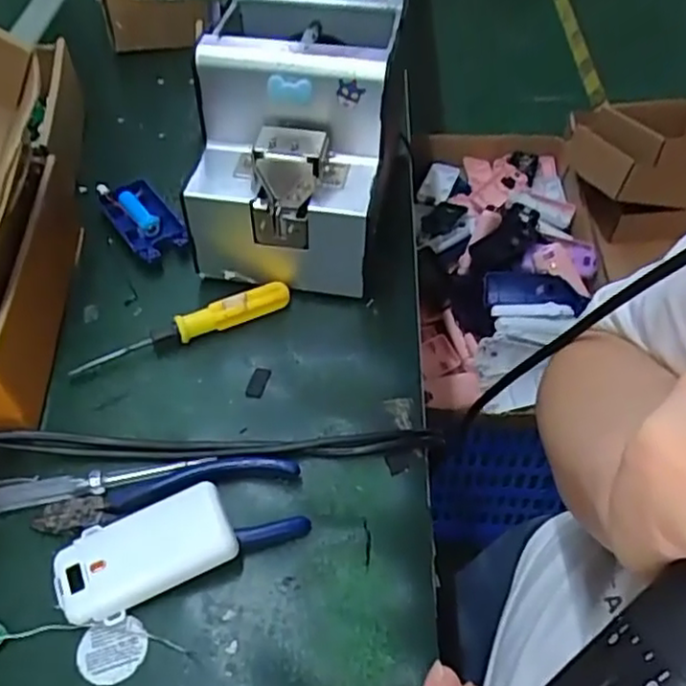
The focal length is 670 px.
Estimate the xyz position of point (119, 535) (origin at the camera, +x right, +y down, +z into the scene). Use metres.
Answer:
(-0.120, 0.103, 0.356)

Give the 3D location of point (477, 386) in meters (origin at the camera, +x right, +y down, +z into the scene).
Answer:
(0.159, 0.052, 0.804)

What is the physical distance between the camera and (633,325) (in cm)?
34.9

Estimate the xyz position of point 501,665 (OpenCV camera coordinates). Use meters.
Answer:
(0.092, 0.187, 0.392)

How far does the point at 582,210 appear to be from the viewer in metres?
0.990

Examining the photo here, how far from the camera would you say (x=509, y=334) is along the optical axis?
802mm

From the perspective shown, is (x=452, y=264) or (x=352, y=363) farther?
(x=452, y=264)

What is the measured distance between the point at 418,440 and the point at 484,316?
0.476m

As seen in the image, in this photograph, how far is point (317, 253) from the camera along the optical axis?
458 millimetres

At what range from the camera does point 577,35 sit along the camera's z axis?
7.546 ft

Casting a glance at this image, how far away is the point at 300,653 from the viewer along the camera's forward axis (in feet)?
1.097

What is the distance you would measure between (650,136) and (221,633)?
84.7cm

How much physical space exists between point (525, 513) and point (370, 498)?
759 mm

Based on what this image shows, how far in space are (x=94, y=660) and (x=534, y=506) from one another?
840mm

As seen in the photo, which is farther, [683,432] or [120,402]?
[120,402]

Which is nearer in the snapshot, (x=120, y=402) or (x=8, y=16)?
(x=120, y=402)

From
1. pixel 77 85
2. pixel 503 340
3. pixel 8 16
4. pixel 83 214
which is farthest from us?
pixel 8 16

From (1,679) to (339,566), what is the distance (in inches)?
6.95

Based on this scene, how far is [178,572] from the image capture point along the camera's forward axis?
1.135 ft

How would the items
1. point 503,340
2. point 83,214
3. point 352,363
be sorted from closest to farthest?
1. point 352,363
2. point 83,214
3. point 503,340

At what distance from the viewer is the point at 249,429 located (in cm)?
41.5

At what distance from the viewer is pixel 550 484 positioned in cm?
100.8

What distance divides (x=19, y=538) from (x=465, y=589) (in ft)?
0.984
